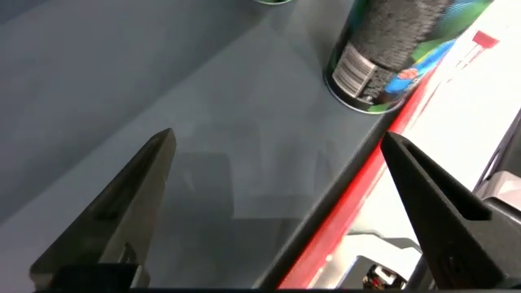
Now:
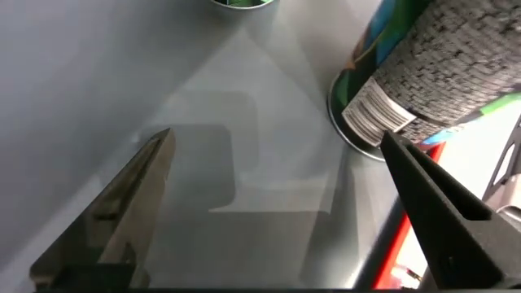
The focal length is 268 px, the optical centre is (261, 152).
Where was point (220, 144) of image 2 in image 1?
[244, 91]
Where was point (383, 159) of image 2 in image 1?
[361, 112]
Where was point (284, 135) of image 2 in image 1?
[290, 89]
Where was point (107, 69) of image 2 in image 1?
[168, 37]
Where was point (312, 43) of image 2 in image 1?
[317, 32]
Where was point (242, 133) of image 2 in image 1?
[261, 85]
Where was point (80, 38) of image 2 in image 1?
[151, 16]
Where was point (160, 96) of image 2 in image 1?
[205, 57]
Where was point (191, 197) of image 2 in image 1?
[221, 121]
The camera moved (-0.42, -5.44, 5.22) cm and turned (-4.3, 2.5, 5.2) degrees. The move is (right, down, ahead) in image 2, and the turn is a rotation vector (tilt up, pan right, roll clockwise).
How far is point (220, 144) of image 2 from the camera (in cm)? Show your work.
Match in image 1: (244, 91)
Lens distortion: small
Without the rotation = (244, 91) rotated by (4.3, -2.5, -5.2) degrees = (225, 72)
Parallax in y = 72 − 144 = -72 px
Pixels from centre = 72 − 152 = -80 px
Depth = (focal length × move down − pixels from centre × move ahead) / parallax = (268 × (-5.44) − (-80) × 5.22) / (-72) = (-1457.92 − (-417.6)) / (-72) = -1040.32 / (-72) = 14.4 cm
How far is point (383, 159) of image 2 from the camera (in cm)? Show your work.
Match in image 1: (361, 112)
Lens distortion: small
Without the rotation = (361, 112) rotated by (4.3, -2.5, -5.2) degrees = (344, 84)
Parallax in y = 84 − 159 = -75 px
Pixels from centre = 84 − 152 = -68 px
Depth = (focal length × move down − pixels from centre × move ahead) / parallax = (268 × (-5.44) − (-68) × 5.22) / (-75) = (-1457.92 − (-354.96)) / (-75) = -1102.96 / (-75) = 14.7 cm
